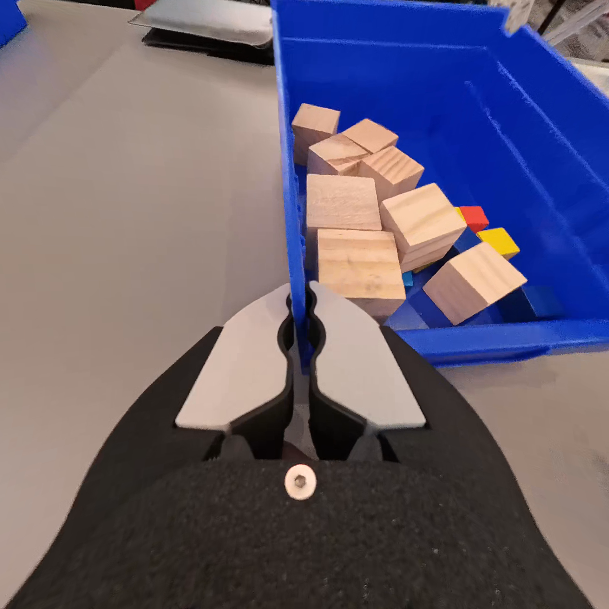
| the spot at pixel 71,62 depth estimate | 341 millimeters |
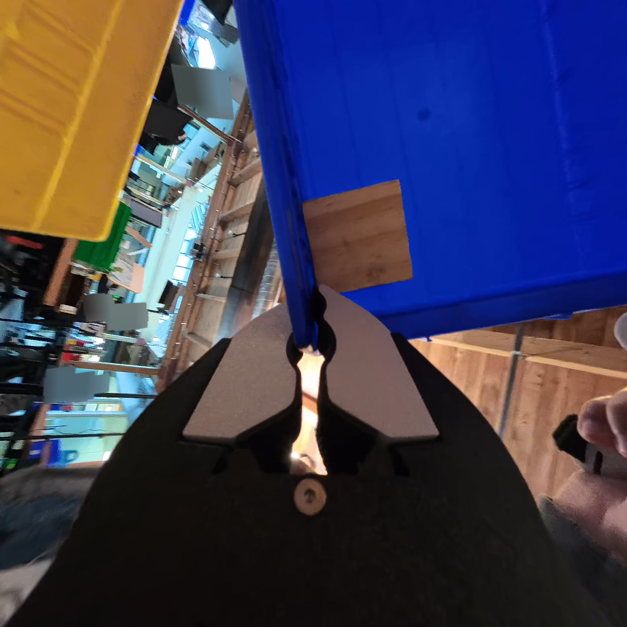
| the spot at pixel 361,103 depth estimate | 187 millimeters |
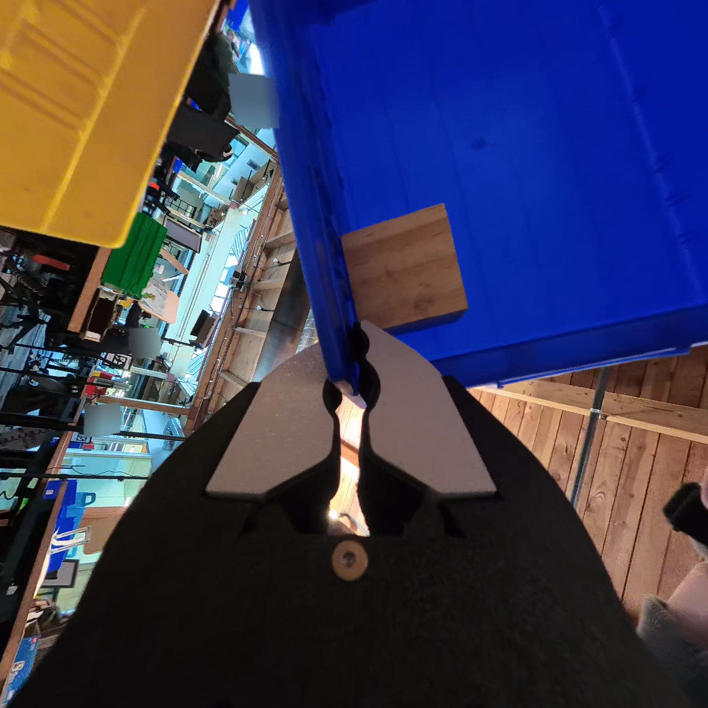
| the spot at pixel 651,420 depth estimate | 1626 millimeters |
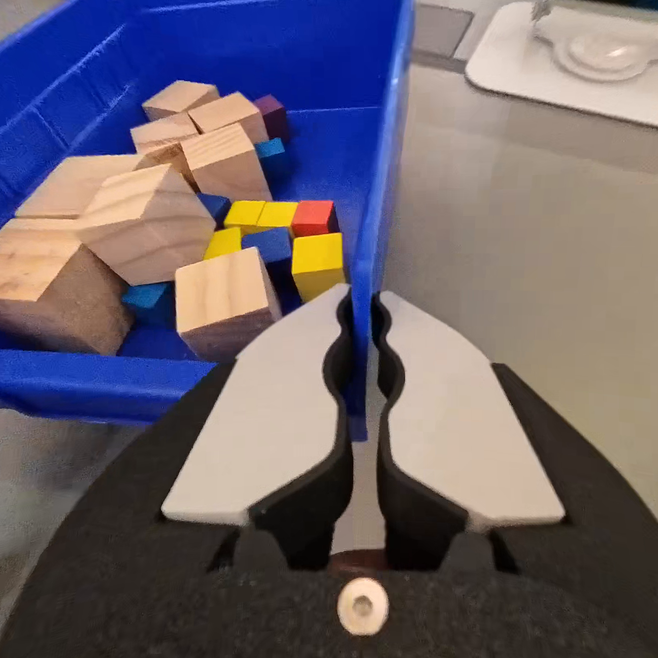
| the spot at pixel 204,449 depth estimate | 76 millimeters |
